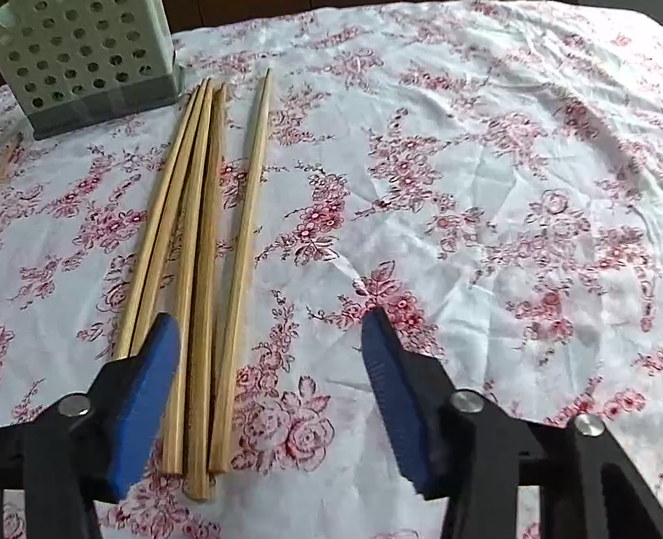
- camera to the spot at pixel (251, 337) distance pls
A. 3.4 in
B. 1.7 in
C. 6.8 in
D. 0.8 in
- C.
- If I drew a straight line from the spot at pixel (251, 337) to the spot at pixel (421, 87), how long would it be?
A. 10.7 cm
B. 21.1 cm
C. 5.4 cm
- B.
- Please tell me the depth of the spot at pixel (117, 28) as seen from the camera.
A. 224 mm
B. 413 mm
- A.
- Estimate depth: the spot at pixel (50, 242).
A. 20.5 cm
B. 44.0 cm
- A.
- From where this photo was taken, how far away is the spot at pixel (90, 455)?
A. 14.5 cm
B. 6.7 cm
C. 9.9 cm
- B.
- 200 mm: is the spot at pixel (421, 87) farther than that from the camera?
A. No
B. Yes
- B.
